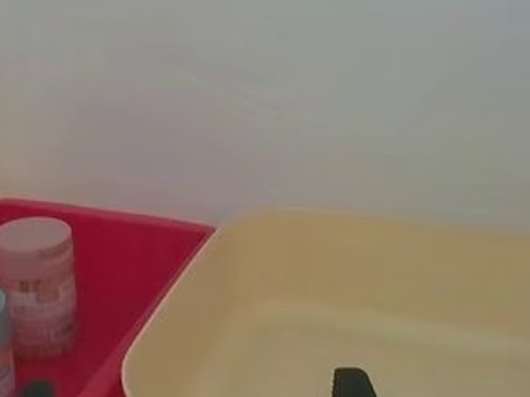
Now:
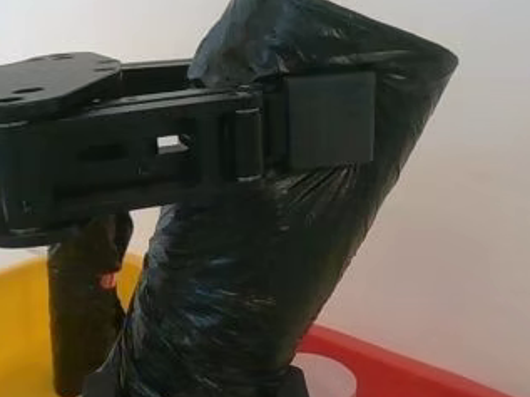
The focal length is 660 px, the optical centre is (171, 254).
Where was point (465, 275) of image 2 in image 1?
[154, 142]
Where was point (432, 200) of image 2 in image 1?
[119, 83]
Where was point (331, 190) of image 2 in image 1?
moved
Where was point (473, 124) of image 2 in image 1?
[138, 15]
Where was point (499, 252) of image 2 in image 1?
[174, 118]
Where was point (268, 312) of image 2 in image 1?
moved
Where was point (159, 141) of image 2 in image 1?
moved
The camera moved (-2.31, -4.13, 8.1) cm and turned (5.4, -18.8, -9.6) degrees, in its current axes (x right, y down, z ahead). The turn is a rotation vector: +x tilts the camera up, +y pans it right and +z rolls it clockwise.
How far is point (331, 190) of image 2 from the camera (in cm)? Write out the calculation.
Same point in image 1: it moved, so can't triangulate
Depth ≈ 14.3 cm
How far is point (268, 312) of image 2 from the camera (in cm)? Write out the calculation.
Same point in image 1: it moved, so can't triangulate
Depth ≈ 14.1 cm
